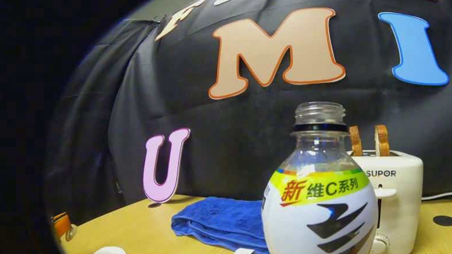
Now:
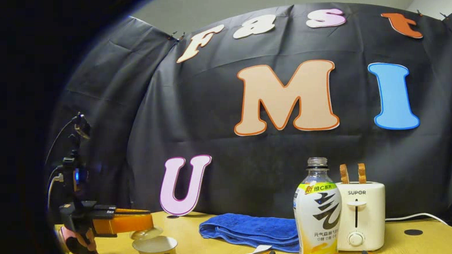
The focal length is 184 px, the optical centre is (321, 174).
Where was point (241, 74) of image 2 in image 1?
[217, 32]
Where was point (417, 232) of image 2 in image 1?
[449, 221]
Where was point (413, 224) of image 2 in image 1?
[441, 207]
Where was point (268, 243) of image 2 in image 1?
[248, 246]
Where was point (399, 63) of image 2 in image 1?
[416, 15]
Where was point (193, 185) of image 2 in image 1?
[172, 165]
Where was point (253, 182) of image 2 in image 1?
[239, 155]
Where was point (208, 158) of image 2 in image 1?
[186, 132]
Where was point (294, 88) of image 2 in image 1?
[283, 37]
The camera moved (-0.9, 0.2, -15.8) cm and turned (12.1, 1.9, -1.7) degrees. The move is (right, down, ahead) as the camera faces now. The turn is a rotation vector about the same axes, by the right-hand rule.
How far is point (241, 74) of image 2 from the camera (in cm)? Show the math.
Match in image 1: (217, 32)
Lens distortion: too large to triangulate
Depth ≈ 67.7 cm
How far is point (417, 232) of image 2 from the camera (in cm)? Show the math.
Match in image 1: (449, 221)
Lens distortion: too large to triangulate
Depth ≈ 44.7 cm
